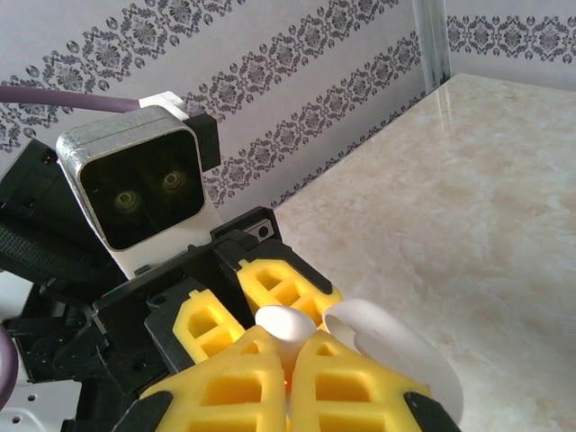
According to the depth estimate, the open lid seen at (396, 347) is 9.6cm from the camera.
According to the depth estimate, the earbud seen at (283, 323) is 8.7cm from the camera.
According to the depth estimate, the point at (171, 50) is 52.2cm from the camera.
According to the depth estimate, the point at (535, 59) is 58.5cm from the camera.
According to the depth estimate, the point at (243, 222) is 18.4cm from the camera.
